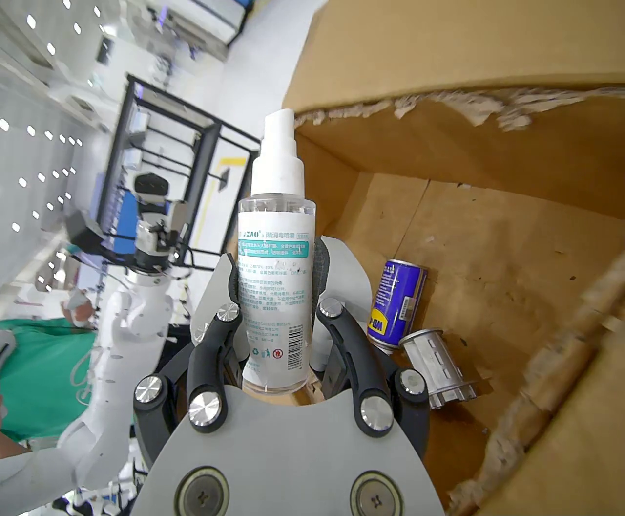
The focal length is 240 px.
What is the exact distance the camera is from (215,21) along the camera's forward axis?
3301 millimetres

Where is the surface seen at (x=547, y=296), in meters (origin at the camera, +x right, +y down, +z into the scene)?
(0.216, 0.044, 0.184)

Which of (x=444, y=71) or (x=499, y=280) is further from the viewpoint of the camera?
(x=499, y=280)

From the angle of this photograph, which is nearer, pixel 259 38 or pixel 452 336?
pixel 452 336

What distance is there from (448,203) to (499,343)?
153mm

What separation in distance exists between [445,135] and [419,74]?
54 millimetres

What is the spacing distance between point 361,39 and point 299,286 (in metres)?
0.21

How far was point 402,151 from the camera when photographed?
240 mm

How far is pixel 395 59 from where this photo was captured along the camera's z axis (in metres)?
0.16

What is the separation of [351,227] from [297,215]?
28.1 centimetres

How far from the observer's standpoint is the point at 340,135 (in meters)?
0.26

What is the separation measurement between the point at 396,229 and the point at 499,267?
0.12 m

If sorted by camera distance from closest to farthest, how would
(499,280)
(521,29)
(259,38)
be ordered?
(521,29), (499,280), (259,38)

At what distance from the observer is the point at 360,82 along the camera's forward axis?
0.18 metres

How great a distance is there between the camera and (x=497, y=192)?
8.89 inches

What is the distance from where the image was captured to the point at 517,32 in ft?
0.32

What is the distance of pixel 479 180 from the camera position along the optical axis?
22.5 centimetres

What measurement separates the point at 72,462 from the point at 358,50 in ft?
2.35

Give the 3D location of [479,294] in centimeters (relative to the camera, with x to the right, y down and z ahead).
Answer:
(18.2, 4.9, 22.5)

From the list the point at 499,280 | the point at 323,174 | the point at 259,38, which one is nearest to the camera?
the point at 499,280

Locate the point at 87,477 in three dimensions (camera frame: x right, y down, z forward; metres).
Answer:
(-0.362, 0.402, 0.358)

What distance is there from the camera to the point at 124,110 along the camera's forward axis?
37.23 inches

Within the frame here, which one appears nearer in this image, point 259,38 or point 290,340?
point 290,340
